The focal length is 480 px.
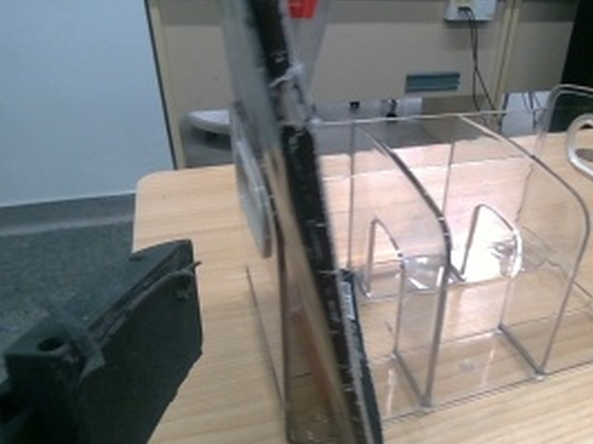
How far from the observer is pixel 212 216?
1.529ft

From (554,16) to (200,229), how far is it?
1.750 meters

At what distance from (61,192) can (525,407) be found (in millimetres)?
1632

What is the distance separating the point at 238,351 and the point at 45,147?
145.5 centimetres

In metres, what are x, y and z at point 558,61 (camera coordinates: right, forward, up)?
(1.011, 1.747, 0.626)

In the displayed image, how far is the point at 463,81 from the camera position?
1.704 m

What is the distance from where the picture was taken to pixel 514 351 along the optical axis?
0.300 m

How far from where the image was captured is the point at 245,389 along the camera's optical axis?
0.293 m

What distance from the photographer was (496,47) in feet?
5.458

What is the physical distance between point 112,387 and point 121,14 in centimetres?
152.6

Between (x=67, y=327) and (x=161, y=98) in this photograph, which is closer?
(x=67, y=327)

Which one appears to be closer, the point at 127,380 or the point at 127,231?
the point at 127,380

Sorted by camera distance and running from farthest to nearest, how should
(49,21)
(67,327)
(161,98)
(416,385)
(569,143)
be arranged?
1. (161,98)
2. (49,21)
3. (569,143)
4. (416,385)
5. (67,327)

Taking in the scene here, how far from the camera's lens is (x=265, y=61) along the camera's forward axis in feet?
0.316

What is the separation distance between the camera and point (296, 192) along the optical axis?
10.7 cm

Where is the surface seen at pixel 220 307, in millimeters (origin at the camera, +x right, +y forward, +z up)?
(-53, 357, -62)

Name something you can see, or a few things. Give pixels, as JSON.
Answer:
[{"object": "rack", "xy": [516, 256]}]

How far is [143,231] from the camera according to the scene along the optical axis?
1.465 feet
